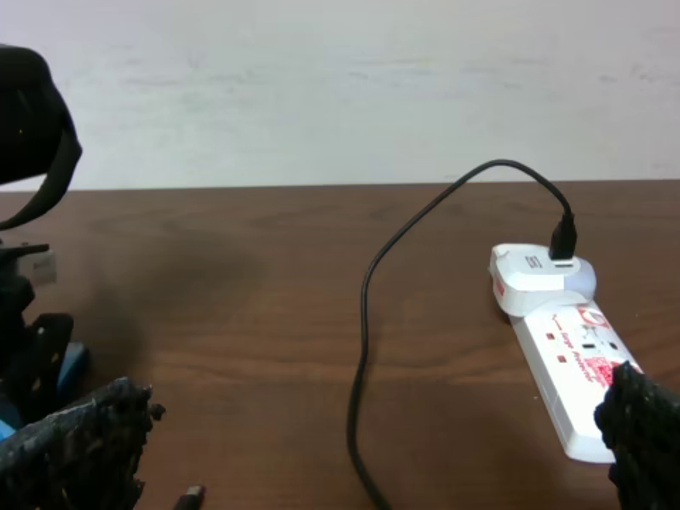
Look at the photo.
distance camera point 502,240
0.468 meters
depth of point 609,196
0.537 meters
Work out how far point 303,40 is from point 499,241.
0.314 meters
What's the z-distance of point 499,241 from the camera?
0.468 meters
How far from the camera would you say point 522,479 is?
0.249 meters
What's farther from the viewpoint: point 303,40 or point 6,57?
point 303,40
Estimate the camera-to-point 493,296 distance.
0.390 meters
